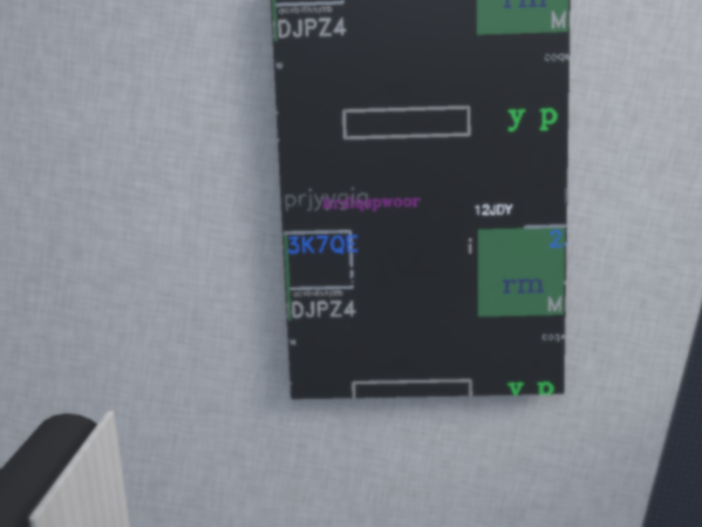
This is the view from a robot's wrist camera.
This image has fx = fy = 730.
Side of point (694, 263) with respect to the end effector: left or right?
right
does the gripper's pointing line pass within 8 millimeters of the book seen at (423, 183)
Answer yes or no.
no
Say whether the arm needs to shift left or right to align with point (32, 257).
left
